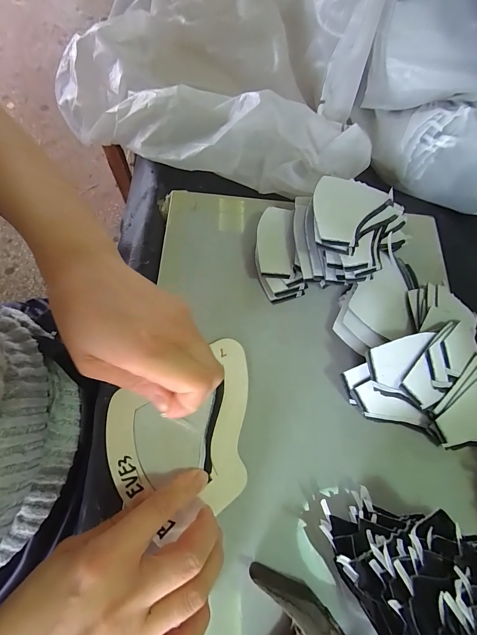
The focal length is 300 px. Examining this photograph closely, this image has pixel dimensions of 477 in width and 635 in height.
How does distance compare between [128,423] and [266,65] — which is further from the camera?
[266,65]

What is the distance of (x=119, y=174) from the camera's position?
2.630 feet

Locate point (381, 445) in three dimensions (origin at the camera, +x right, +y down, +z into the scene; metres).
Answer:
(0.117, 0.105, 0.247)

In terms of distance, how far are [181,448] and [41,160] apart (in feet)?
0.785

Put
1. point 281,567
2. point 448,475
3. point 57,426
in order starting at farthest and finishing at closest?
point 57,426, point 448,475, point 281,567

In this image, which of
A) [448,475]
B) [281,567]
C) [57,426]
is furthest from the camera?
[57,426]

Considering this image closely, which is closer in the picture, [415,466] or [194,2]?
[415,466]

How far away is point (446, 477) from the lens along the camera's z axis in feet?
0.803

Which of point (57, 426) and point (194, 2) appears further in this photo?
point (194, 2)

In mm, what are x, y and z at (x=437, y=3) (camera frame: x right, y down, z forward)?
(171, -271, 259)

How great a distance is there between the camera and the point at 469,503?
239mm

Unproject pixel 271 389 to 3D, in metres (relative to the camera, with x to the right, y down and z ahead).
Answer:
(0.027, 0.060, 0.253)

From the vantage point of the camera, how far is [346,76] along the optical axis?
312mm

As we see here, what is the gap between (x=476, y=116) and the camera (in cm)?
28.2

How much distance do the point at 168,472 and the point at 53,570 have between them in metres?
0.080

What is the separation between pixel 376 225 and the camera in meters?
0.267

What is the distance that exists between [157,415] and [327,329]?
0.540 feet

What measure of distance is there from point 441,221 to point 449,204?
19 millimetres

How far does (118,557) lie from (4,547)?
7.35 inches

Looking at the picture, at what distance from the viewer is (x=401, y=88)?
303mm

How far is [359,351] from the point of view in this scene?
0.257 m

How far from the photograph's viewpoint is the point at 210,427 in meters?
0.236

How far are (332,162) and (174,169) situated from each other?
0.170 meters
